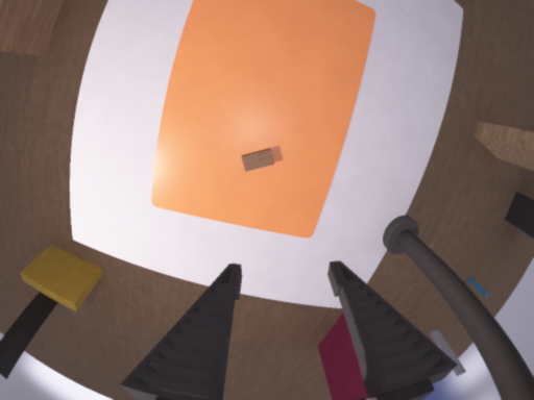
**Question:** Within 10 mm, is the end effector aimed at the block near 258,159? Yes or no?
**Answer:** no

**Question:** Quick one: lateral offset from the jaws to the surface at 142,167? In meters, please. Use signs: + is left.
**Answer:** 0.234

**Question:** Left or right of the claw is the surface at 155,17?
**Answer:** left

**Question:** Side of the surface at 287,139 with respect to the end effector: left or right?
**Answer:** right

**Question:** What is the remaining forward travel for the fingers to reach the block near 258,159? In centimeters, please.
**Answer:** 26.6

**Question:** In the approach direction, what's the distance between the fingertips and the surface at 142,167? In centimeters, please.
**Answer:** 27.0

